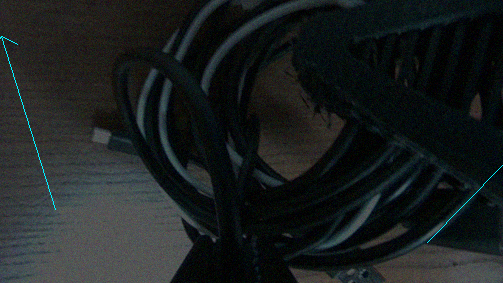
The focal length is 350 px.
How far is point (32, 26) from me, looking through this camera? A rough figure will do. The estimated depth of point (32, 26) from the camera is 0.14 metres.
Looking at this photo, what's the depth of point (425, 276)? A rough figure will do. The estimated depth of point (425, 276) from the camera is 0.22 metres.
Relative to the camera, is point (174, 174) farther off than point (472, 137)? yes
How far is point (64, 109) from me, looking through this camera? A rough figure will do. The distance between the lens and point (64, 109) is 0.15 metres.
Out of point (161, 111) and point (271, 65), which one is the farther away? Of point (161, 111) and point (271, 65), the one with the larger depth is point (271, 65).
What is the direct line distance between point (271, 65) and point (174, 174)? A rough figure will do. The 3D distance between point (271, 65) and point (174, 174) comes to 0.07 metres.
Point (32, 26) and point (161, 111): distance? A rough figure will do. Between point (32, 26) and point (161, 111), the distance is 0.07 metres.
